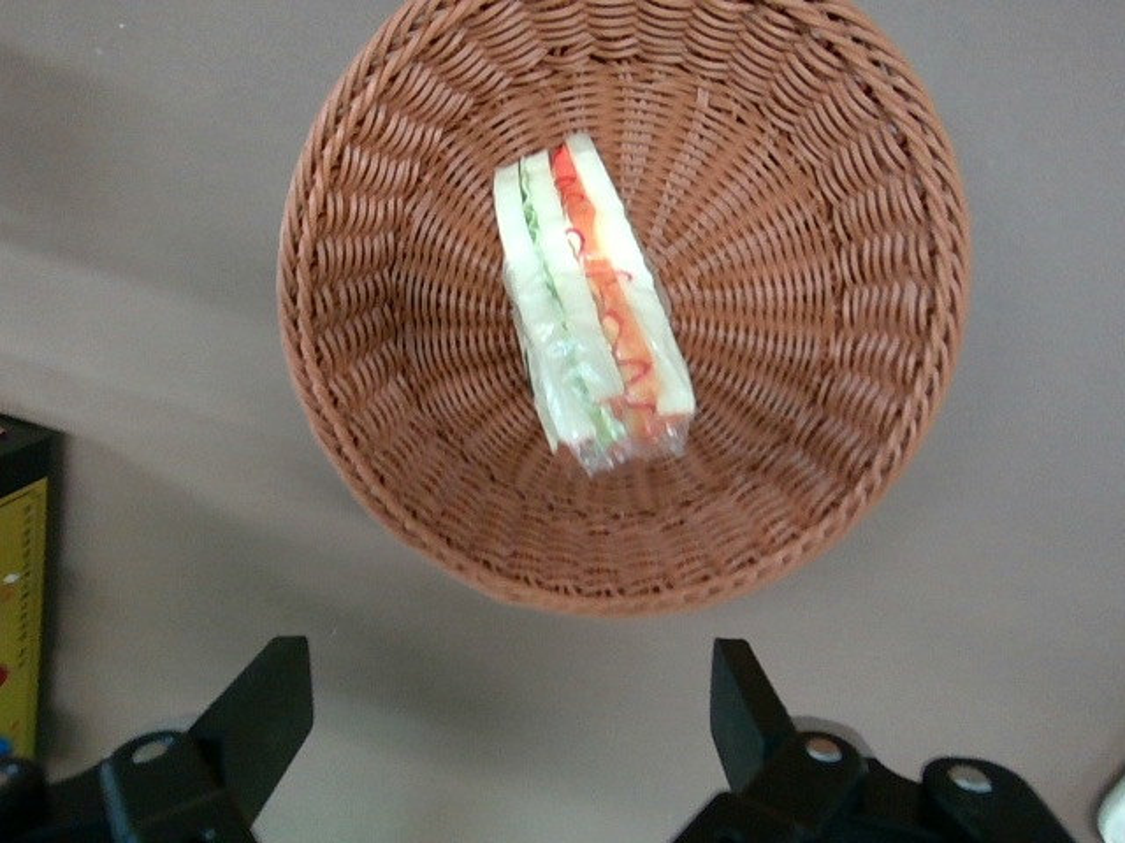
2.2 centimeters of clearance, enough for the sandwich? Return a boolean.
False
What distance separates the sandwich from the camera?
24.8 centimeters
